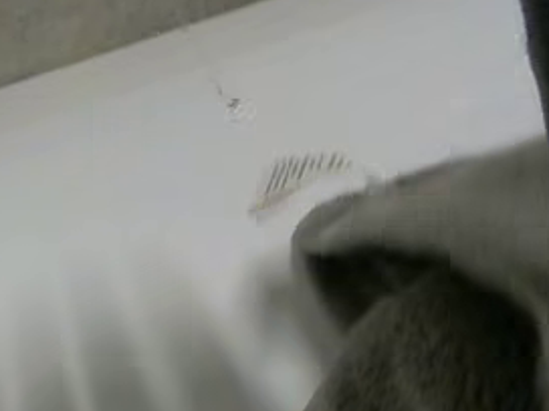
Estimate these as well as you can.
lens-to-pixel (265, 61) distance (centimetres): 53.8
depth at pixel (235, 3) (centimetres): 73.1
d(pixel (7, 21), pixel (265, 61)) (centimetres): 26.8
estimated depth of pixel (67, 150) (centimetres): 47.5
